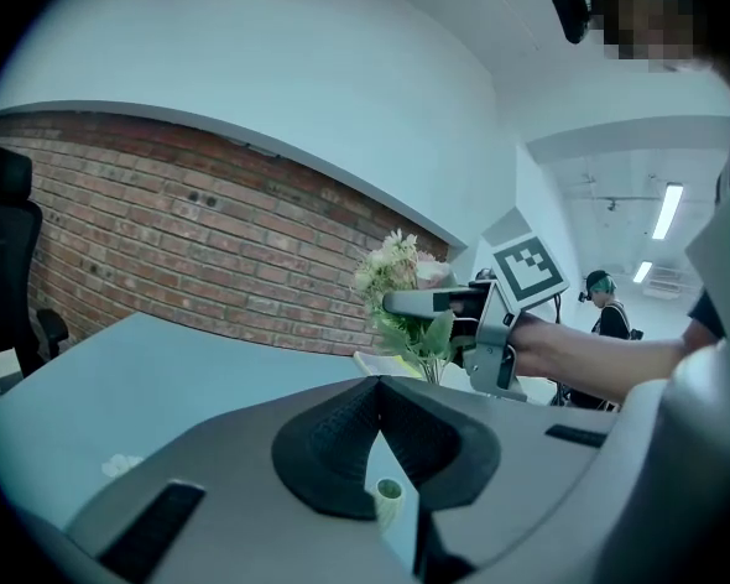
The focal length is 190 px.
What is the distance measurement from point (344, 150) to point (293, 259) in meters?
0.42

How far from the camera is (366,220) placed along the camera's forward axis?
747 mm

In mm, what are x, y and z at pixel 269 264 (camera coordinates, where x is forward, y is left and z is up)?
(624, 341, 97)

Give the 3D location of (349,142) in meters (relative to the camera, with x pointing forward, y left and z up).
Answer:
(0.526, 0.058, 0.502)

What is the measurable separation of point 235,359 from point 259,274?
0.29 metres

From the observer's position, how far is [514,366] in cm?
15.0

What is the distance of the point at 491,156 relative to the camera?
0.76 m

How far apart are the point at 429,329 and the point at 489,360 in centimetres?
6.6

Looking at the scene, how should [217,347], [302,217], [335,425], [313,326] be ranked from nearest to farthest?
[335,425] < [217,347] < [302,217] < [313,326]

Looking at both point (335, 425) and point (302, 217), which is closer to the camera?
point (335, 425)

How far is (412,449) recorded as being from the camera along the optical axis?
0.249 ft

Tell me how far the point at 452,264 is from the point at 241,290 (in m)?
0.96

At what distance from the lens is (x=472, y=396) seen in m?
0.08

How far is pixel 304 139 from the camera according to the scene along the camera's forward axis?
0.47 meters

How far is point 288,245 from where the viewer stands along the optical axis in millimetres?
641

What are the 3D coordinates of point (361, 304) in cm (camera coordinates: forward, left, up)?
(80.2, 1.4, -5.6)

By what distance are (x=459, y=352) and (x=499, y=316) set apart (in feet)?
0.28

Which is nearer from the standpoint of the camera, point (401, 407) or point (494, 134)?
point (401, 407)

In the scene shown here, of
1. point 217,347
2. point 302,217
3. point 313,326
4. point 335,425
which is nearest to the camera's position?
point 335,425

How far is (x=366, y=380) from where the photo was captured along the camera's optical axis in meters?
0.10

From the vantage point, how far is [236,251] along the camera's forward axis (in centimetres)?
57.0

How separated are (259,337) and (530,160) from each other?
162.0 centimetres

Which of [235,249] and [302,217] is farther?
[302,217]
